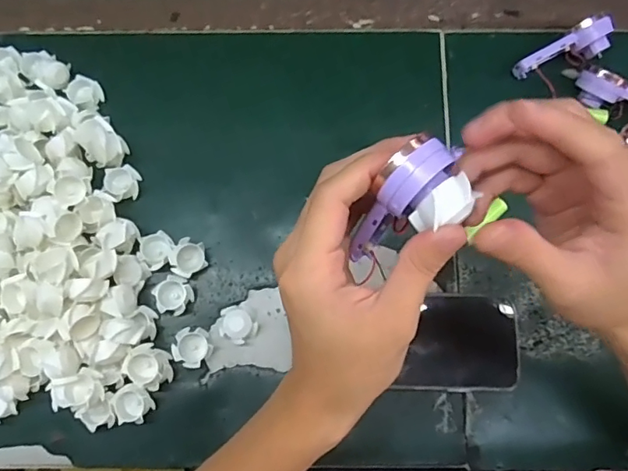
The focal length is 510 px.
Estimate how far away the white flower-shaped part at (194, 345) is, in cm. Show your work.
Opposite edges: (170, 347), (213, 347)
Real size ≈ 3.6 cm
Size in the image = 213 - 170 = 43 px
Depth = focal length · real size / size in the image = 510 · 3.6 / 43 = 42.7 cm
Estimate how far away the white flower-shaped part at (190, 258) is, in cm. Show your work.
Opposite edges: (187, 237), (187, 279)
Real size ≈ 3.6 cm
Size in the image = 279 - 237 = 42 px
Depth = focal length · real size / size in the image = 510 · 3.6 / 42 = 43.7 cm
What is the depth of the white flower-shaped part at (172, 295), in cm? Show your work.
Opposite edges: (156, 309), (188, 282)
Real size ≈ 3.6 cm
Size in the image = √((188 - 156)² + (309 - 282)²) = 42 px
Depth = focal length · real size / size in the image = 510 · 3.6 / 42 = 43.7 cm
